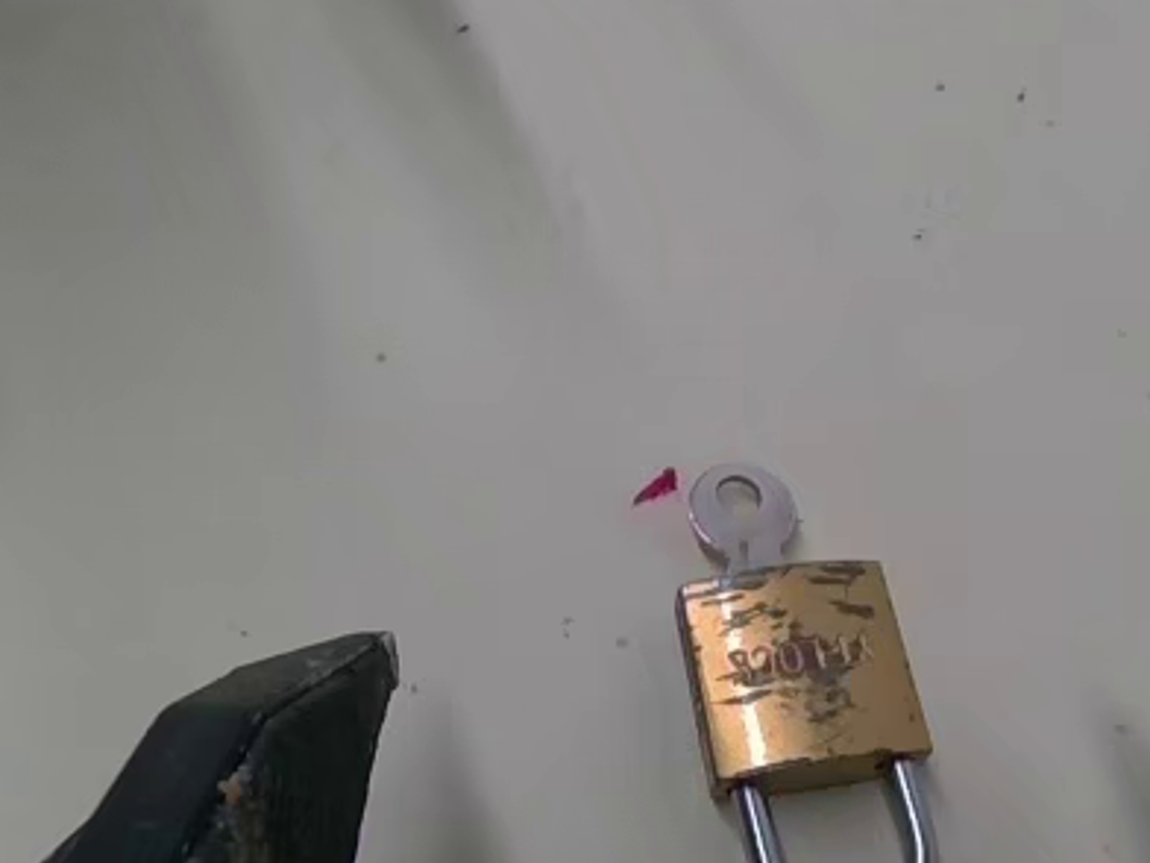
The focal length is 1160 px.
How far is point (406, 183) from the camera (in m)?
0.168
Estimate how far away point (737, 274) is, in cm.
16.6
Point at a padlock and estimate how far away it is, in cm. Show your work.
Pixel: (808, 700)
Edge pixels: (700, 730), (911, 677)
Size in pixels = sqrt((911 - 700)^2 + (730 - 677)^2) = 218 px
Physical size ≈ 2.4 cm
Depth = focal length * physical size / size in pixels = 1160 * 2.4 / 218 = 12.8 cm
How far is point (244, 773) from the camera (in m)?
0.071
